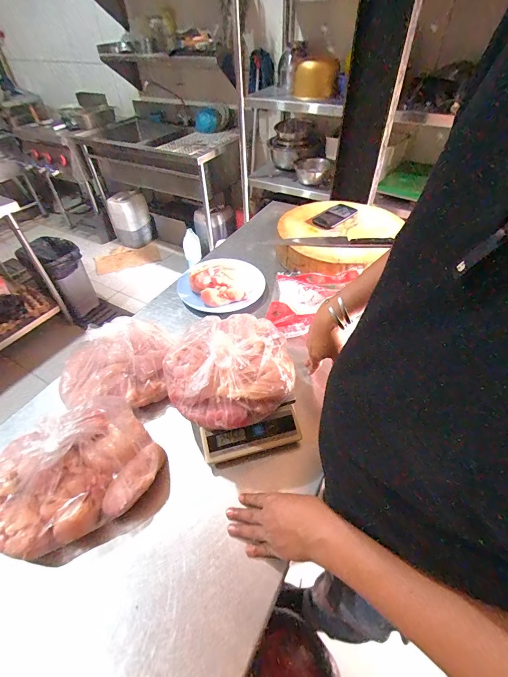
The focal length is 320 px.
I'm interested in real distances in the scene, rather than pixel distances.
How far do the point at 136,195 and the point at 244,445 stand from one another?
2373 mm

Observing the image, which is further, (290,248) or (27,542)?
(290,248)

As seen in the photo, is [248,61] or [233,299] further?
[248,61]

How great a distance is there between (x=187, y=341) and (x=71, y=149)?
2.163 m

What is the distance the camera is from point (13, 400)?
1609mm

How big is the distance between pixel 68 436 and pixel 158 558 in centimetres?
22.0

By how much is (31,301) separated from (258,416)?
5.931 feet

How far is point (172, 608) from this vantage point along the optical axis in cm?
41.8

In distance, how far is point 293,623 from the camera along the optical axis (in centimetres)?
88.1

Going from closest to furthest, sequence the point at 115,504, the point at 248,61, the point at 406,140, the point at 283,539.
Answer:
the point at 283,539 < the point at 115,504 < the point at 406,140 < the point at 248,61

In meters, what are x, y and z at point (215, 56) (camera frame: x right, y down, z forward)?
(-0.216, -1.570, 1.761)

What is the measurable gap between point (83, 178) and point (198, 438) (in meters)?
2.461

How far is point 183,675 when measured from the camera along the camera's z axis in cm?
37.4

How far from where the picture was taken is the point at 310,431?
2.111 ft

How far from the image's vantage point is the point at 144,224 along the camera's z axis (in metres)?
2.539

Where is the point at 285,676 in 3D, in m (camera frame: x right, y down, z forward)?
(0.080, 0.864, 0.808)

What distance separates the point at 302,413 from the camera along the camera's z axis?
66.2 cm

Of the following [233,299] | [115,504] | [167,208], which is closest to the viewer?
[115,504]

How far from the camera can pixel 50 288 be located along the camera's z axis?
1.755m

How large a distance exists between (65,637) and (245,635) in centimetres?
23.1

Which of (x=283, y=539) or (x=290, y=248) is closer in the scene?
(x=283, y=539)

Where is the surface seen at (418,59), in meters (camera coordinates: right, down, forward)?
(0.631, -1.068, 1.208)

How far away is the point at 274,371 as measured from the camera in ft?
1.705
